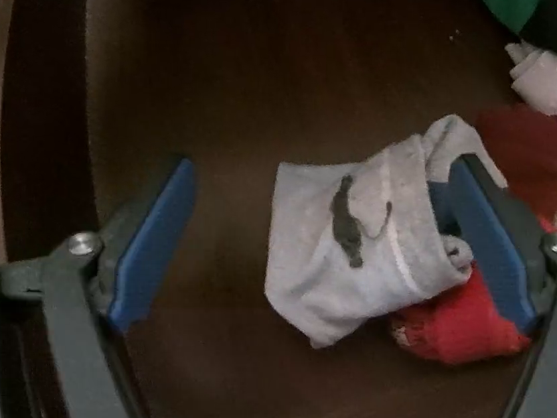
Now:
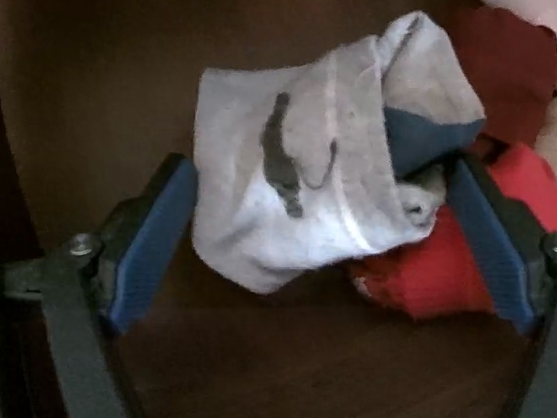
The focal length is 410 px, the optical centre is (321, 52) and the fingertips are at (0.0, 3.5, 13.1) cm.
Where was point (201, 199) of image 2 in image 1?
[277, 259]
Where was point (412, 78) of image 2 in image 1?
[444, 162]
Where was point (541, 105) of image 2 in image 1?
out of view
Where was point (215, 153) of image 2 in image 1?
[289, 221]
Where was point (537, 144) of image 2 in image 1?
[555, 220]
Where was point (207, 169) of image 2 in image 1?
[282, 232]
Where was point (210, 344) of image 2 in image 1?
[266, 392]
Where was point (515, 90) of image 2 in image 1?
[534, 169]
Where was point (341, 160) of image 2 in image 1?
[395, 216]
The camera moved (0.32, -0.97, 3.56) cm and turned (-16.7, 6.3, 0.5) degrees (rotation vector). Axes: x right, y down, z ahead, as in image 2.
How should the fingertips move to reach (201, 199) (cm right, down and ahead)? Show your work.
In image 1: (277, 259)
Lens distortion: too large to triangulate
Depth by eye ≈ 11.3 cm
Right of the camera ≈ -3.6 cm
Down from the camera ≈ 4.4 cm
From the fingertips = (right, down, depth) - fingertips = (-3.6, 4.4, 11.3) - (0.0, 3.5, 13.1) = (-3.6, 0.9, -1.8) cm
Is that point where the fingertips would close? maybe
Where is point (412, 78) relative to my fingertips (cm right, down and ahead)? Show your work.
In image 1: (444, 162)
Lens distortion: too large to triangulate
Depth by eye ≈ 11.8 cm
Right of the camera = (x - centre x) · depth / focal length = (412 - 321) · 11.8 / 410 = 2.6 cm
Down from the camera = (y - centre y) · depth / focal length = (78 - 52) · 11.8 / 410 = 0.7 cm
From the fingertips = (right, down, depth) - fingertips = (2.6, 0.7, 11.8) - (0.0, 3.5, 13.1) = (2.6, -2.8, -1.3) cm
Is that point where the fingertips would close? no
